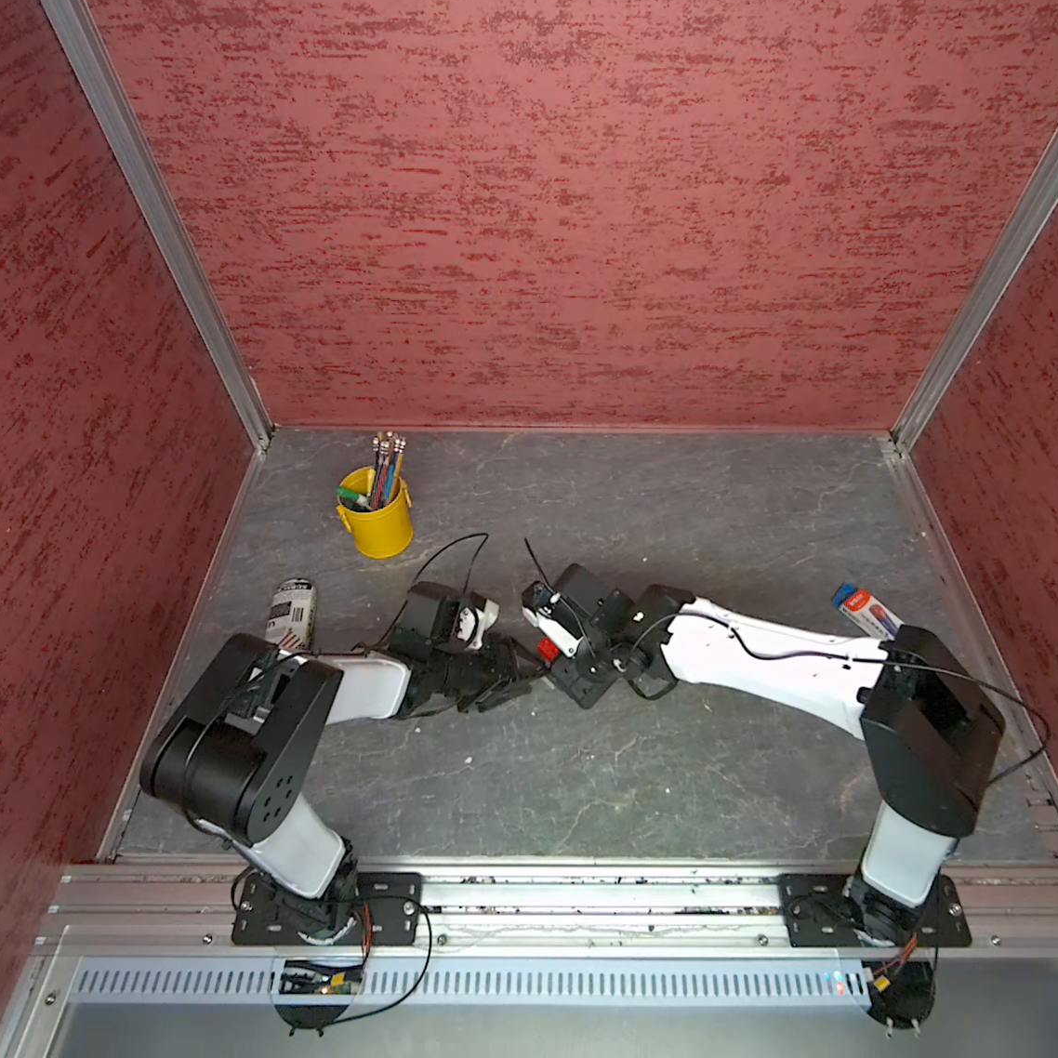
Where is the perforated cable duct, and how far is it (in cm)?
(387, 984), 71.7 cm
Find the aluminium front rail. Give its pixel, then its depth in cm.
(574, 906), 76.8 cm
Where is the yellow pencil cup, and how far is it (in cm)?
(378, 531), 101.0 cm
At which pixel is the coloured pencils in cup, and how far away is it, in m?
(389, 449), 0.970 m
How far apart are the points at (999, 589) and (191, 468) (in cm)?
125.0
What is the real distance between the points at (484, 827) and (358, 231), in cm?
81.7
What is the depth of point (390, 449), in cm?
97.0
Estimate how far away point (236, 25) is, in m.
0.766
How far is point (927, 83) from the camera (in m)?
0.818
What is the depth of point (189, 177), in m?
0.908
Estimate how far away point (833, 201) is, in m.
0.930
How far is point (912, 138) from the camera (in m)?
0.866
